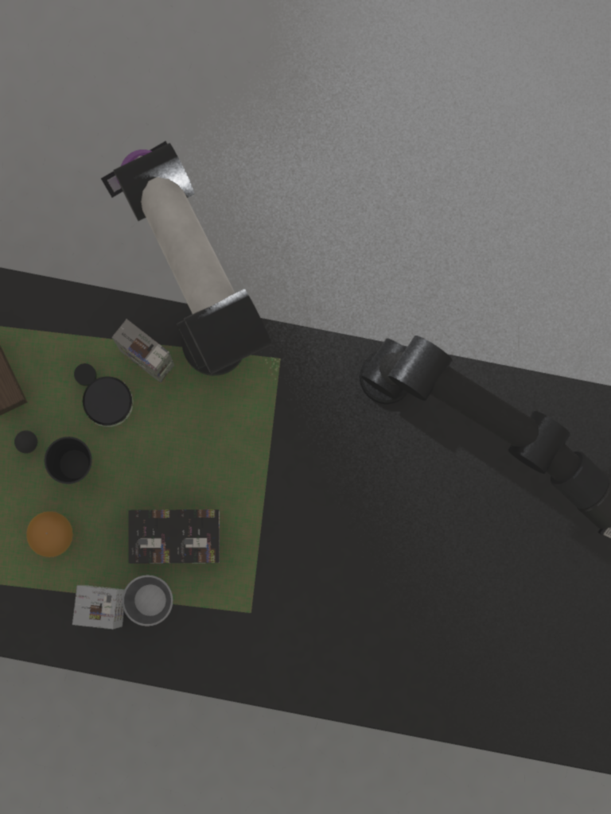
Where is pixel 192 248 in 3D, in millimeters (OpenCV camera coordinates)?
(-158, -221, 2572)

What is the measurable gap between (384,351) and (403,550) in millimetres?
364

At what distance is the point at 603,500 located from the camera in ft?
9.893

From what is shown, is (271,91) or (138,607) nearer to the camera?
(138,607)

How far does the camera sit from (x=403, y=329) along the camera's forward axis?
4033 millimetres

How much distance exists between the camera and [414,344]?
9.435 ft

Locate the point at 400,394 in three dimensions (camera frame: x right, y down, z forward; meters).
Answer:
(0.163, -0.021, 3.178)

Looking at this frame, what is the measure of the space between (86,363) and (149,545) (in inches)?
13.26

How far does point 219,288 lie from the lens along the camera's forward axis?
99.31 inches

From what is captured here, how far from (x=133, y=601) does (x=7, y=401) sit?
0.403 meters

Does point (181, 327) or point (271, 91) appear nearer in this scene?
point (181, 327)

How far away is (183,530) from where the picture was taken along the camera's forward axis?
10.223 ft

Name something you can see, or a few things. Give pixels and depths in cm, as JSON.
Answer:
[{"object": "can", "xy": [107, 401], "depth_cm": 316.5}, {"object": "box", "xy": [173, 536], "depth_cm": 311.5}]

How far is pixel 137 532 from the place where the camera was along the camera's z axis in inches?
122.60

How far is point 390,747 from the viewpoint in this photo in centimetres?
394.4

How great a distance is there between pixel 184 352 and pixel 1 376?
1.029ft

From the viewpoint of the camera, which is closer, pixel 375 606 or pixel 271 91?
pixel 375 606

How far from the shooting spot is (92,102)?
406.6 centimetres
